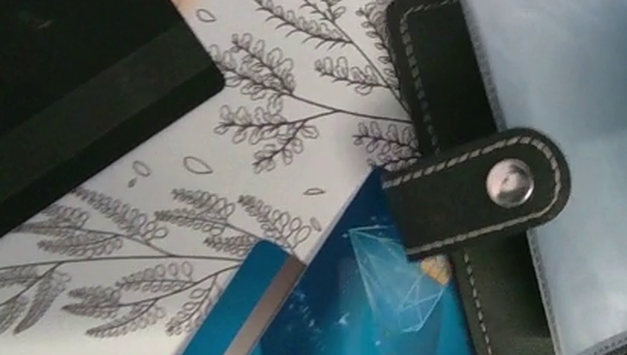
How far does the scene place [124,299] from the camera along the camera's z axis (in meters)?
0.158

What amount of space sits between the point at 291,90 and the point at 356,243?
0.135ft

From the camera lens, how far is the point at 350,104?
0.167 meters

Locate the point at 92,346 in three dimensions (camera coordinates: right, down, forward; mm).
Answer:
(-52, 39, 157)

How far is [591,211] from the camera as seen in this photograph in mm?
154

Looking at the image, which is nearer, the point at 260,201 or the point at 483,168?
the point at 483,168

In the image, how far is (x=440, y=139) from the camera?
0.526 feet

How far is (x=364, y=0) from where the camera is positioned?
0.169 meters

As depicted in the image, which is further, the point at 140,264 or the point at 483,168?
the point at 140,264

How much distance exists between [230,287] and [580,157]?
0.295ft

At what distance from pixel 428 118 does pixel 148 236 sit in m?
0.073

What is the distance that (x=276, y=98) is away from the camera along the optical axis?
0.165 metres

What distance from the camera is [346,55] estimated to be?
6.58 inches

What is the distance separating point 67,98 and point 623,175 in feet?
0.441

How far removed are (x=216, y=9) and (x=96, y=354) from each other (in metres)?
0.087

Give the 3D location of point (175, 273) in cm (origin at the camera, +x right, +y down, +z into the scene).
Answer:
(-3.3, 2.3, 16.0)

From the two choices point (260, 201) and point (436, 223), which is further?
point (260, 201)

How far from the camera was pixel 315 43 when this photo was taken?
16.7 cm

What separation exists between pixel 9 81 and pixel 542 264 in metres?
0.132

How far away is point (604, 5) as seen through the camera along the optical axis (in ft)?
0.523

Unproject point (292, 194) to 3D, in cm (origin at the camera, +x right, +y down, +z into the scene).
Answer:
(-0.5, 0.4, 16.4)
